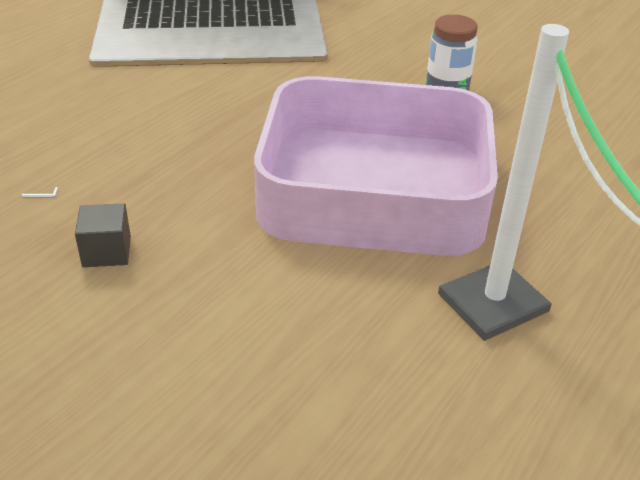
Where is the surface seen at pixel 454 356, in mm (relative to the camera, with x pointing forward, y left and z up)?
(767, -126, -109)

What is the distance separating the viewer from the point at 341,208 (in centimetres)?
85.1

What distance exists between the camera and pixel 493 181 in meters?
0.854

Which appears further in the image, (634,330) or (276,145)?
(276,145)

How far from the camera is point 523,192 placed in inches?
28.29

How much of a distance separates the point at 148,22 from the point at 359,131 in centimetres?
42.3

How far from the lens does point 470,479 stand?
666 mm

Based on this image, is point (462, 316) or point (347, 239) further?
point (347, 239)

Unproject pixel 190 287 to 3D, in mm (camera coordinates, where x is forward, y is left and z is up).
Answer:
(829, 131, -48)

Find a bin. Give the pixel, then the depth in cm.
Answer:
(376, 155), 101.2 cm

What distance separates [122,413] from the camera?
0.708 metres

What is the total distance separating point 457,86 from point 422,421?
0.544 metres

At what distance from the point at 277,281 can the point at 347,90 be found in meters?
0.297

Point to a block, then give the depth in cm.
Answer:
[103,235], 82.2 cm

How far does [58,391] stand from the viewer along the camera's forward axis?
0.724 metres

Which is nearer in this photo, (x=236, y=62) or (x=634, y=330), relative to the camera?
(x=634, y=330)

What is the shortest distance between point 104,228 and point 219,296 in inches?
5.31

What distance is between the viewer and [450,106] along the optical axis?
1.010 metres

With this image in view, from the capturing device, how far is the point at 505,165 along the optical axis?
1008 millimetres
